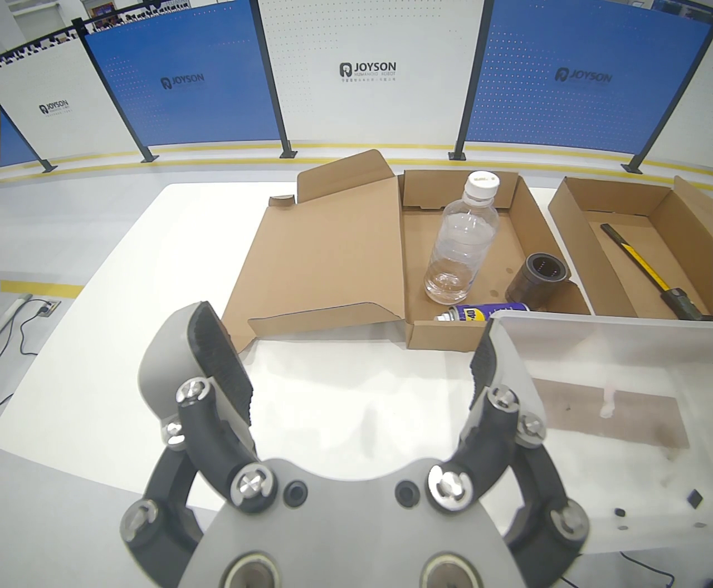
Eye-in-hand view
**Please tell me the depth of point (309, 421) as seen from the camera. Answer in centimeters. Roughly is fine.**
Close to 31 centimeters.

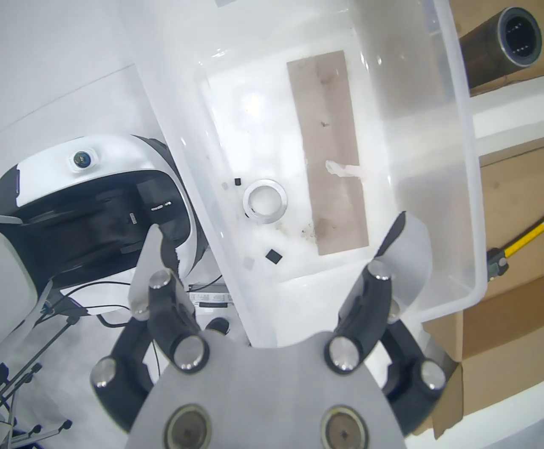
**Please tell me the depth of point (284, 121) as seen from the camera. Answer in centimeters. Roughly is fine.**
Close to 21 centimeters.

